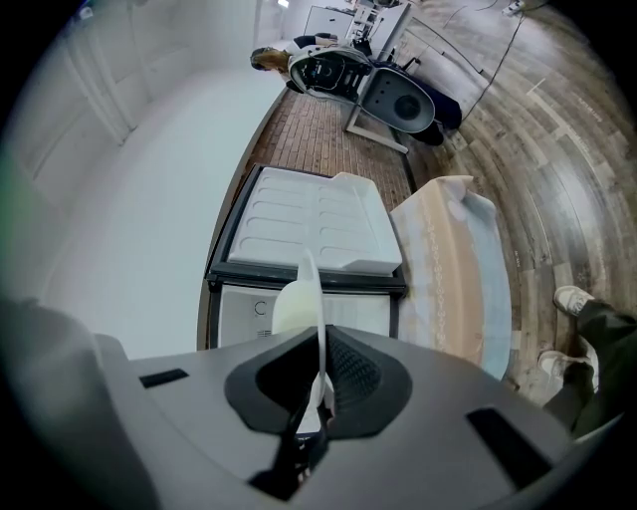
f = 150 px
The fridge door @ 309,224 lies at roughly 39.1 centimeters from the camera.
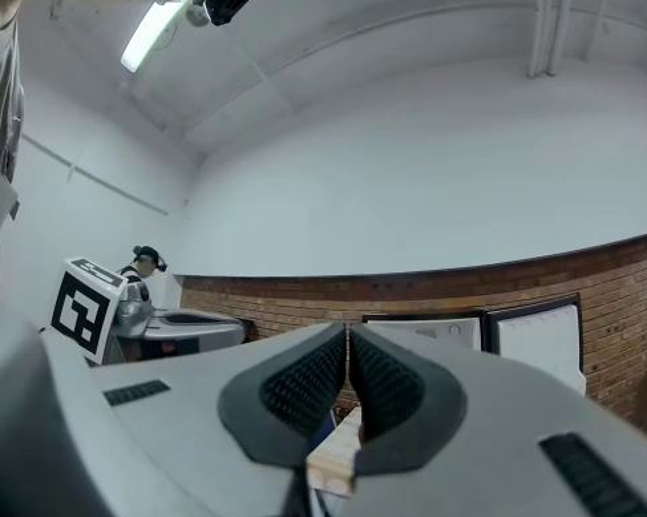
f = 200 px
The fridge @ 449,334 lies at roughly 71.6 centimeters from the camera.
